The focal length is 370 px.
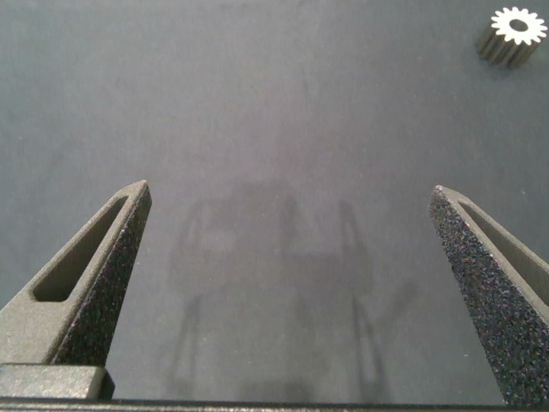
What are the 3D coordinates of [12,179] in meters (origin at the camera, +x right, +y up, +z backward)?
(-0.199, 0.020, -0.270)

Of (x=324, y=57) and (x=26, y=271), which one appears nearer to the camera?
(x=26, y=271)

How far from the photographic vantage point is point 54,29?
33.0 centimetres

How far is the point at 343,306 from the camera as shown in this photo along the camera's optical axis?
0.778 ft

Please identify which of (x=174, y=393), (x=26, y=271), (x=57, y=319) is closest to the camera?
(x=57, y=319)

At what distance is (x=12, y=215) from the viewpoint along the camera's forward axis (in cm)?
25.9

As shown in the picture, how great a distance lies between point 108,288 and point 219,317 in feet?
0.512

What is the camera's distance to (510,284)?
8.5 centimetres

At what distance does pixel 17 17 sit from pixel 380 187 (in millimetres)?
363

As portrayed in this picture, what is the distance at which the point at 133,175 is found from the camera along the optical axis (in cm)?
27.2

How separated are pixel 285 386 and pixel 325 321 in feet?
0.149

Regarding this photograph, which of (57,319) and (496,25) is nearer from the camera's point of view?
(57,319)

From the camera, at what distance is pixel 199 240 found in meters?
0.254

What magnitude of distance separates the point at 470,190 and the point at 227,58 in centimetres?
21.9

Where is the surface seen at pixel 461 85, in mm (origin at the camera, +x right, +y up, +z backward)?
(151, 98, -304)

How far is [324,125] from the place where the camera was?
11.42 inches

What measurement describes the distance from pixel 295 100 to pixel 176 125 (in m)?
0.097

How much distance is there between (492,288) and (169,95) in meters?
0.275

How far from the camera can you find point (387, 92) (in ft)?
0.993

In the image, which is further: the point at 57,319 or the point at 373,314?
the point at 373,314

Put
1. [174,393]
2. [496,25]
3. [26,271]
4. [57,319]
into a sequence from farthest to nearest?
1. [496,25]
2. [26,271]
3. [174,393]
4. [57,319]

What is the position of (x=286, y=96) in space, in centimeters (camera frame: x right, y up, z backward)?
(0.9, 8.8, -30.1)

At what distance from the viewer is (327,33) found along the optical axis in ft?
1.074
